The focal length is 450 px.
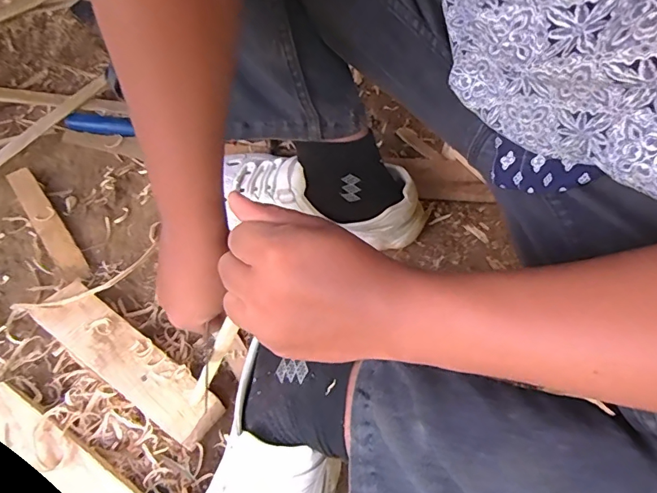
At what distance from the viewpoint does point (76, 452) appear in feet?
1.397

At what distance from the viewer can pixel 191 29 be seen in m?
0.261

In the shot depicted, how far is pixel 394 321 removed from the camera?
26.5cm

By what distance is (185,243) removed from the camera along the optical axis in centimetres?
32.6

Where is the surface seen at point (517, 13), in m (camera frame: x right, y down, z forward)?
(0.090, -0.111, 0.213)

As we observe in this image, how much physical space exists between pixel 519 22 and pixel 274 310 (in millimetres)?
197

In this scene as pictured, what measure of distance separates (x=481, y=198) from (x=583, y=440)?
0.403m

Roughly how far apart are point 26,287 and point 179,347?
215 millimetres

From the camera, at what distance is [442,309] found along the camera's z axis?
0.250 meters

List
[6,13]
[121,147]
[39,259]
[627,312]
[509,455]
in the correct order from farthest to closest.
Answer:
1. [6,13]
2. [121,147]
3. [39,259]
4. [509,455]
5. [627,312]

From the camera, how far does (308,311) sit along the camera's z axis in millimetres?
271

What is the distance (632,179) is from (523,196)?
119mm

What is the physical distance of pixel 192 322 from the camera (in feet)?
1.247

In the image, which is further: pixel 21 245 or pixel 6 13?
pixel 6 13

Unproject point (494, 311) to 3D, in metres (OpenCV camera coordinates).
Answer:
(0.087, 0.034, 0.235)

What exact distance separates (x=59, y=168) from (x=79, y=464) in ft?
1.298

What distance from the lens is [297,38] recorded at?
39.4cm

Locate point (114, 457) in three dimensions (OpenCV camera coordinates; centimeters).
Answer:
(-21.2, 20.9, 45.6)

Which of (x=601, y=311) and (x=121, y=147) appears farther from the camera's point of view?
(x=121, y=147)

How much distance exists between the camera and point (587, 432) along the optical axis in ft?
0.782

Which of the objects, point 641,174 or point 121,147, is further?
point 121,147

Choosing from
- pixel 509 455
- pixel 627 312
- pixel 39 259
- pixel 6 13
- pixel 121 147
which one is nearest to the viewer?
pixel 627 312

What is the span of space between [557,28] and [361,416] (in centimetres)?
25.8
